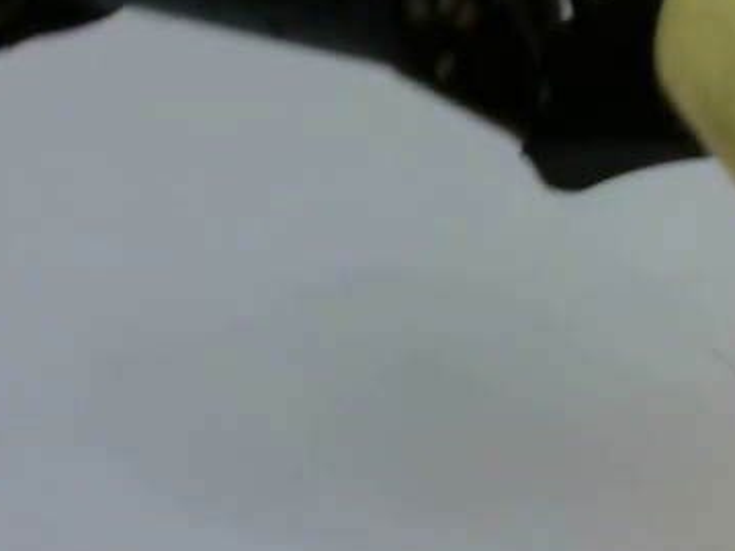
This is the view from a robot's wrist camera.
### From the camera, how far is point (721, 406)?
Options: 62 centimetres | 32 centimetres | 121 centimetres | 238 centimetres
62 centimetres

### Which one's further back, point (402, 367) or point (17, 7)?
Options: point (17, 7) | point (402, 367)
point (402, 367)

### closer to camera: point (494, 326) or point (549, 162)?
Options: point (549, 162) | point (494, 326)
point (549, 162)

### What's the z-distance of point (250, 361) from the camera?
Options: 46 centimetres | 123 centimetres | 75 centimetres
75 centimetres

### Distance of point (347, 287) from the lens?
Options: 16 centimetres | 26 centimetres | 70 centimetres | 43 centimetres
70 centimetres

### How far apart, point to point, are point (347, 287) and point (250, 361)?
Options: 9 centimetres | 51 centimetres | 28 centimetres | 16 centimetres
9 centimetres

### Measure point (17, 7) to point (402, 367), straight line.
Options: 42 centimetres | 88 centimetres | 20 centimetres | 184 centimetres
42 centimetres

